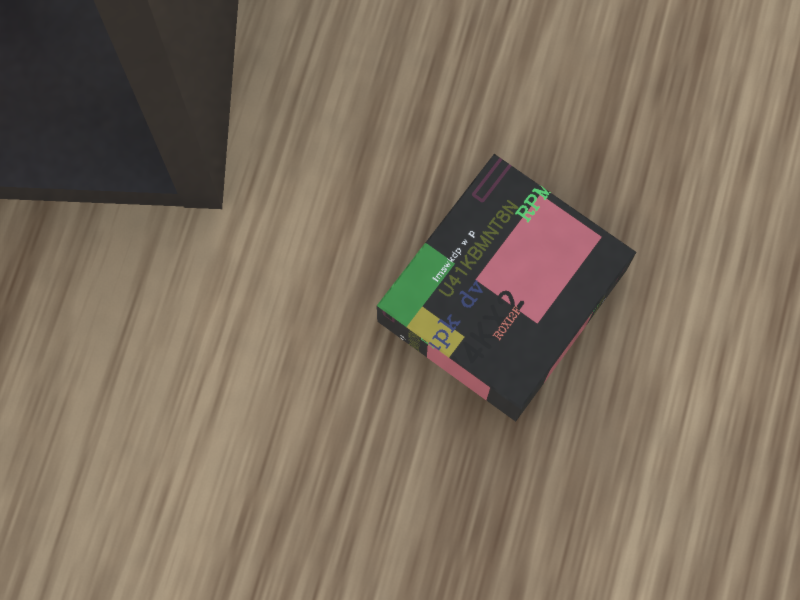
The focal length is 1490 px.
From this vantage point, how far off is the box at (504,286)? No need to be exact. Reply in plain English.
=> Estimated at 60 centimeters.
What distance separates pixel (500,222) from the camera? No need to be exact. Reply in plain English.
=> 60 centimeters, roughly.
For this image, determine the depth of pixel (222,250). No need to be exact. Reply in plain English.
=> It's roughly 63 centimeters from the lens.
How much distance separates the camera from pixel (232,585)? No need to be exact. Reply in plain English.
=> Depth: 59 centimeters.
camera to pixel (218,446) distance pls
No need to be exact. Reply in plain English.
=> 61 centimeters or so.
